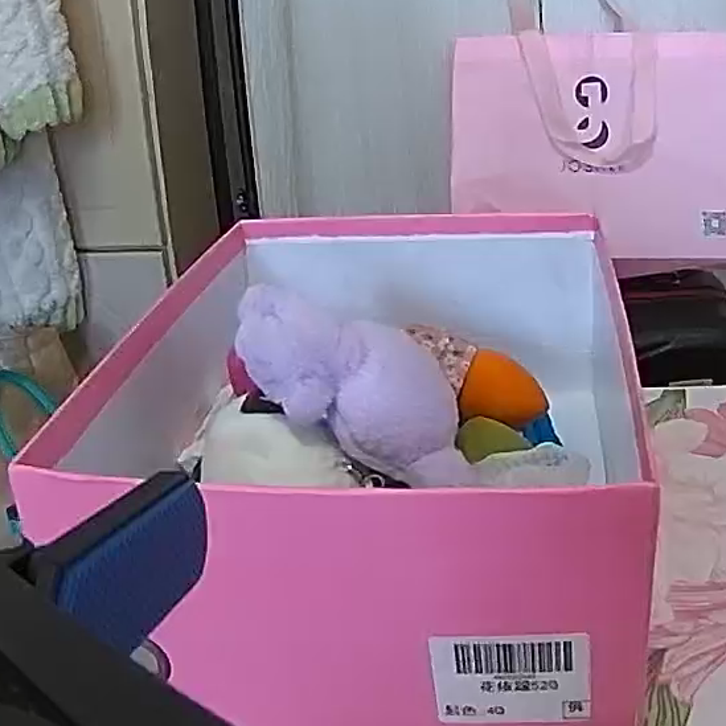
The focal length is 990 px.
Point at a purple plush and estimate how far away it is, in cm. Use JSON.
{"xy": [364, 381], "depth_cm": 38.4}
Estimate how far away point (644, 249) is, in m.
1.034
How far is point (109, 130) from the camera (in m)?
1.248
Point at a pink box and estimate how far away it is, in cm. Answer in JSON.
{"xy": [341, 620], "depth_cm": 28.5}
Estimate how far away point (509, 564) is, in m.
0.276
